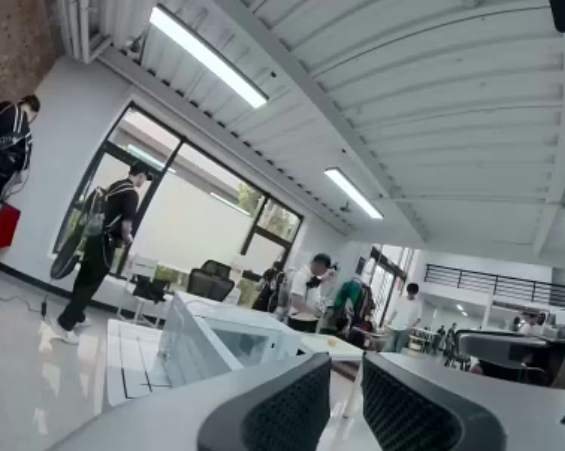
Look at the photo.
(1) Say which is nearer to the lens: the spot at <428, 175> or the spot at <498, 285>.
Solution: the spot at <428, 175>
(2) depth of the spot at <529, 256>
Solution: 218 centimetres
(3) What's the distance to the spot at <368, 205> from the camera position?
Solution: 296 centimetres
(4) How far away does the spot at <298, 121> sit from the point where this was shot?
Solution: 256 centimetres
